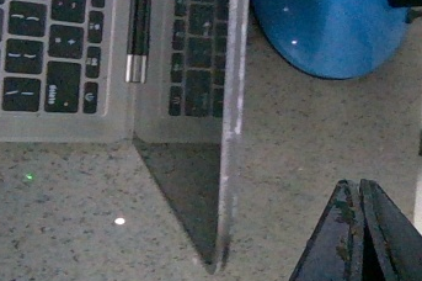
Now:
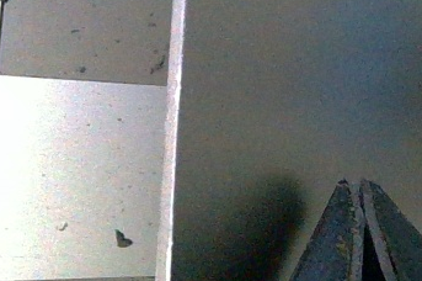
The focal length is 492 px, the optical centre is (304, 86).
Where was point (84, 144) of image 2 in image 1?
out of view
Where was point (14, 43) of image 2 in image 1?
out of view
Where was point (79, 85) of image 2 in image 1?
out of view
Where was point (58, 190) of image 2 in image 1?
out of view
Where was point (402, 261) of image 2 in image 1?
on the gripper
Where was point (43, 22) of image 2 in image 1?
out of view
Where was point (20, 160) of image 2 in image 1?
out of view
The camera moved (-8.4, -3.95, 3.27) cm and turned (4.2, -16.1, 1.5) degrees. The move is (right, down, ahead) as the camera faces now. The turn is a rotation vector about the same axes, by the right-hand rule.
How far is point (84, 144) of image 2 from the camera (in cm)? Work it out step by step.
Match in image 1: out of view, so can't triangulate
Depth ≈ 21.0 cm
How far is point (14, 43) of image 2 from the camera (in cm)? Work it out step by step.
Match in image 1: out of view, so can't triangulate
Depth ≈ 20.5 cm
